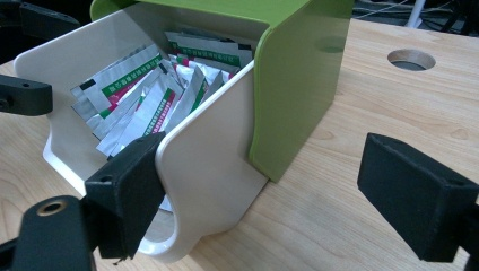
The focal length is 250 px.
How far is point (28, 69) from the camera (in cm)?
14.8
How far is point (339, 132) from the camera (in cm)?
22.9
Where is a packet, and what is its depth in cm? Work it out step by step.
Location: (229, 53)
Edges: (206, 58), (210, 37)
Size in pixels = sqrt((210 - 206)**2 + (58 - 37)**2) = 21 px
Physical size ~ 1.7 cm
Distance = focal length * physical size / size in pixels = 250 * 1.7 / 21 = 20.2 cm
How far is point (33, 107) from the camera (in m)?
0.15
